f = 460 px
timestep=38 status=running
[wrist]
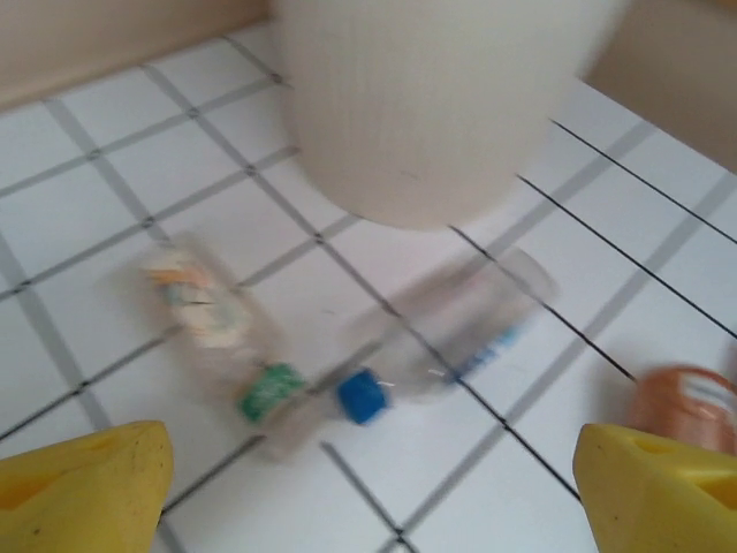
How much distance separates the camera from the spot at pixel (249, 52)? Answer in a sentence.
Seen from the camera, the spot at pixel (249, 52) lies at a depth of 0.510 meters.
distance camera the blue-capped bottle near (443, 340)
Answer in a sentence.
From where the picture was taken, the blue-capped bottle near (443, 340) is about 0.328 meters away.
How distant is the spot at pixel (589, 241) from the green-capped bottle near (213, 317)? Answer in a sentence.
The direct distance between the green-capped bottle near (213, 317) and the spot at pixel (589, 241) works out to 0.321 meters.
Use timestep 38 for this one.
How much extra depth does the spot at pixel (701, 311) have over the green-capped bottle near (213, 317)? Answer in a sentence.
From the viewpoint, the spot at pixel (701, 311) is farther than the green-capped bottle near (213, 317) by approximately 0.107 meters.
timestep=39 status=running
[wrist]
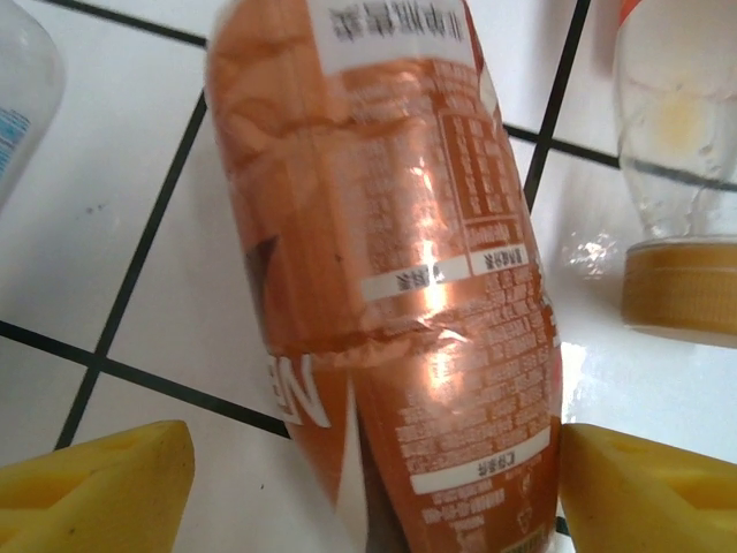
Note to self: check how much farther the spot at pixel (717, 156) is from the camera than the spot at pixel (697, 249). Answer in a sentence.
The front-to-back separation from the spot at pixel (697, 249) back to the spot at pixel (717, 156) is 0.039 meters.
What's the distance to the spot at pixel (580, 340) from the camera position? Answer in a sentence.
The estimated depth of the spot at pixel (580, 340) from the camera is 0.123 meters.
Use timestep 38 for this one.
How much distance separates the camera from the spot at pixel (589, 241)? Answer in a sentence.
Looking through the camera, the spot at pixel (589, 241) is about 0.401 meters away.
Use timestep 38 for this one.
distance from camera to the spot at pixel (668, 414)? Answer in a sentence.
The range from the camera to the spot at pixel (668, 414) is 0.266 meters.
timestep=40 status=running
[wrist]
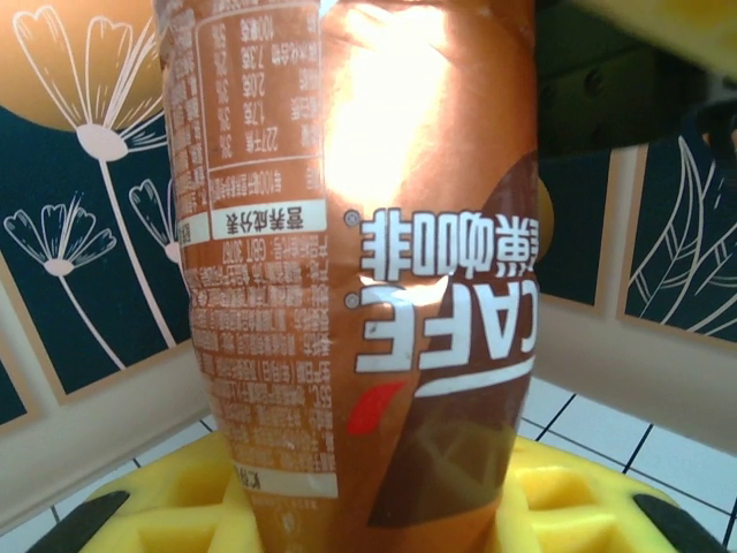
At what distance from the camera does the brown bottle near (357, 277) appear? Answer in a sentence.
The brown bottle near (357, 277) is at a depth of 0.057 meters.
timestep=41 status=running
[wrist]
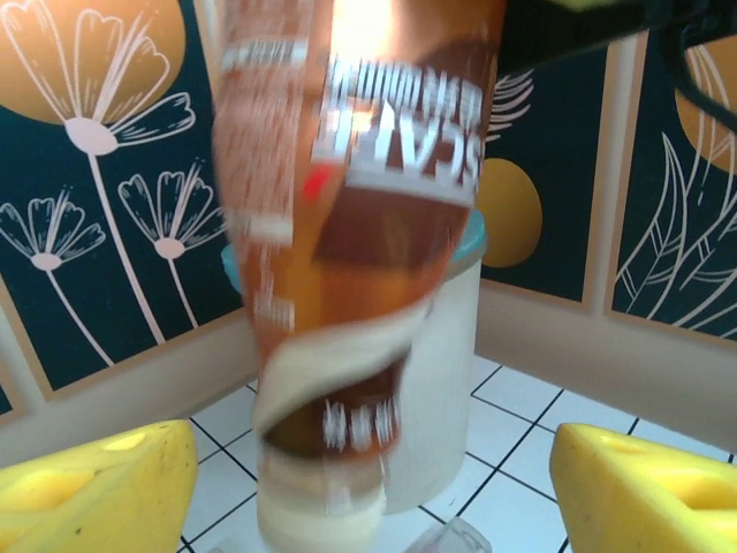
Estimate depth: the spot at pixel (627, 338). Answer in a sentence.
The estimated depth of the spot at pixel (627, 338) from the camera is 0.643 meters.
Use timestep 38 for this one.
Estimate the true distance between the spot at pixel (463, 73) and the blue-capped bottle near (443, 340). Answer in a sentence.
A straight line from the spot at pixel (463, 73) to the blue-capped bottle near (443, 340) would be 0.176 meters long.
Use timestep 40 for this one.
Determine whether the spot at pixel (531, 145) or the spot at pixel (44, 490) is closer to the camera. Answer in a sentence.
From the camera's viewpoint, the closer of the spot at pixel (531, 145) and the spot at pixel (44, 490) is the spot at pixel (531, 145).
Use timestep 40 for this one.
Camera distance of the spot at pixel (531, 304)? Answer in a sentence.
The depth of the spot at pixel (531, 304) is 0.066 meters.
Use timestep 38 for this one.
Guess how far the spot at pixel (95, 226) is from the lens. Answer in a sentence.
Looking through the camera, the spot at pixel (95, 226) is about 0.365 meters away.
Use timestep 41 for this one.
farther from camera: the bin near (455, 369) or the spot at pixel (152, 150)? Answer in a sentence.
For the bin near (455, 369) versus the spot at pixel (152, 150), the deeper object is the spot at pixel (152, 150).
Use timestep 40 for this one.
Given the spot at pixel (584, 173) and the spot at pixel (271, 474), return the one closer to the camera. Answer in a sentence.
In the depth comparison of the spot at pixel (584, 173) and the spot at pixel (271, 474), the closer one is the spot at pixel (271, 474).
